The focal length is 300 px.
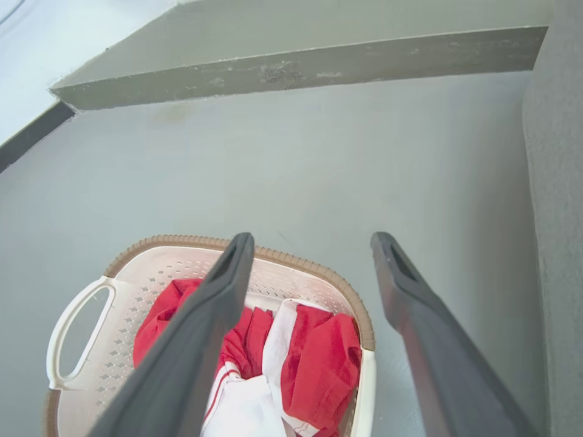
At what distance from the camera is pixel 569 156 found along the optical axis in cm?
17.9

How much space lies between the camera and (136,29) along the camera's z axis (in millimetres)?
723

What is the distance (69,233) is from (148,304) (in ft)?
1.127

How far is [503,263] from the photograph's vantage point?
0.326 m

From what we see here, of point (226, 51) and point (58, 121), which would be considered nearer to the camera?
point (226, 51)

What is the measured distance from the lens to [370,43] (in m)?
0.449

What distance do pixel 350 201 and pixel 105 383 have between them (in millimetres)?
368

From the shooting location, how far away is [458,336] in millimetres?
66

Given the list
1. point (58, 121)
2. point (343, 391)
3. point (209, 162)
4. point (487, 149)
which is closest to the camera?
point (343, 391)

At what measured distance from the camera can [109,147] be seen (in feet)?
2.185

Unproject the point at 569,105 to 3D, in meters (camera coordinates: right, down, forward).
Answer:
(0.187, -0.076, 0.186)

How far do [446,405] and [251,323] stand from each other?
31.2 centimetres

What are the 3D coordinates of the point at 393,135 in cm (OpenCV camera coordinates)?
(15.7, -12.7, 44.9)

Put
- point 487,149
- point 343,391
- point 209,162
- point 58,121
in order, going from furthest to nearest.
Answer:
1. point 58,121
2. point 209,162
3. point 487,149
4. point 343,391

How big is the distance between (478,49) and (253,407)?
55.1 cm

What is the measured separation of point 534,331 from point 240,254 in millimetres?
342

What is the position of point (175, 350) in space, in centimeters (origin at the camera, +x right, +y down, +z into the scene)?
(-2.5, 2.9, 6.5)

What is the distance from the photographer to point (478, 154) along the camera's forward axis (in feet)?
1.291

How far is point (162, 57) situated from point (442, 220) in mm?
628

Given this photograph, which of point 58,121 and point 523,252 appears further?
point 58,121

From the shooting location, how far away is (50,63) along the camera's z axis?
68.2 centimetres

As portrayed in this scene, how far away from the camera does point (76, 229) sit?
58.3cm

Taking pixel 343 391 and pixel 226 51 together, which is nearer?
pixel 343 391
